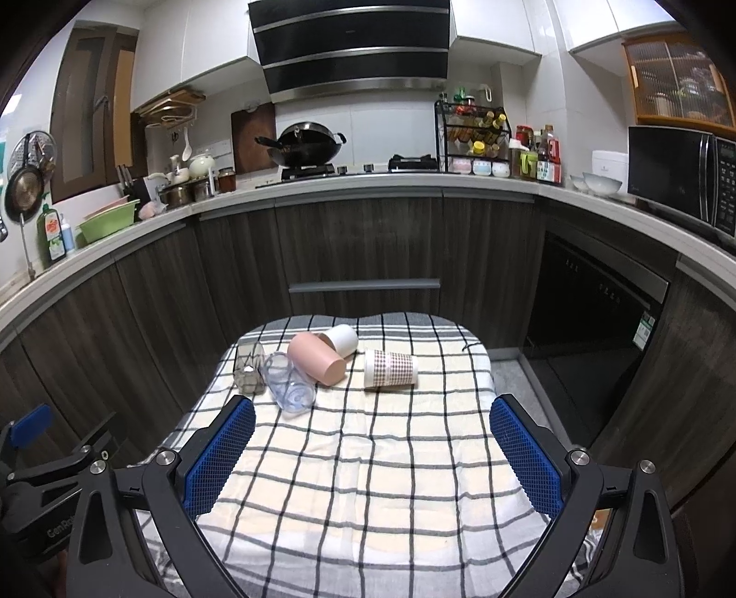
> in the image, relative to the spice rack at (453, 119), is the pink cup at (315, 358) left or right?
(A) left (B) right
A
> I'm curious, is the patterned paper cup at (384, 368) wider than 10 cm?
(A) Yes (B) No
B
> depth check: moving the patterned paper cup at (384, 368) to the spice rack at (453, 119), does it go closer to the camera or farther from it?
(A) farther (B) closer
A
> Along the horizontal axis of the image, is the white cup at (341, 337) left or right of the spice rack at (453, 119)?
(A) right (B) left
B
